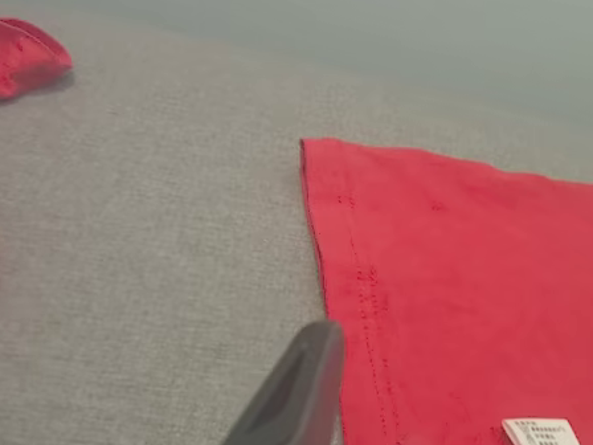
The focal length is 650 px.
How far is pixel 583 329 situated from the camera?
230 mm

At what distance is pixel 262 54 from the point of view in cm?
41.2

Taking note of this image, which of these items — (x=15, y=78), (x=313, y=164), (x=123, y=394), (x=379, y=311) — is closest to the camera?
(x=123, y=394)

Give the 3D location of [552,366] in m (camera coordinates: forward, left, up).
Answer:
(0.215, -0.087, -0.050)

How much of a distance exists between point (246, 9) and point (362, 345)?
1.734 feet

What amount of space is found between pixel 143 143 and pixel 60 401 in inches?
5.21

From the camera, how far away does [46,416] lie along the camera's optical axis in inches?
7.61

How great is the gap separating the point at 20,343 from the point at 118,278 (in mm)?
35

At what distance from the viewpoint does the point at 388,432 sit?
7.46 inches

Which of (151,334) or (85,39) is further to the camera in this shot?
(85,39)

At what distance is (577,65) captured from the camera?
0.658m

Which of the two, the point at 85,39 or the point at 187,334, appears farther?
the point at 85,39

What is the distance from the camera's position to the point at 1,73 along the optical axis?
315 mm

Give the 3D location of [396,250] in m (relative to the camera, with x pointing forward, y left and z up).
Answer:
(0.255, -0.038, -0.011)

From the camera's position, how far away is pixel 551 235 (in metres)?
0.276

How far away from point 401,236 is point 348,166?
0.041m

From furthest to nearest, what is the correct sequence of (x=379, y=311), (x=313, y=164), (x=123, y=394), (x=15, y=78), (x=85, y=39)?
(x=85, y=39), (x=15, y=78), (x=313, y=164), (x=379, y=311), (x=123, y=394)

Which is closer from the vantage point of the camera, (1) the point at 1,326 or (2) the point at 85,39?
(1) the point at 1,326

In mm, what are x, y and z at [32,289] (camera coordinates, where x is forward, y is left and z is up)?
(228, 78, -21)

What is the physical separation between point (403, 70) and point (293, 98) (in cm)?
35.6

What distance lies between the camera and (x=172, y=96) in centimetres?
34.3

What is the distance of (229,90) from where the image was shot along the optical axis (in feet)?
1.181

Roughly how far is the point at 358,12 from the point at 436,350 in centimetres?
51.1
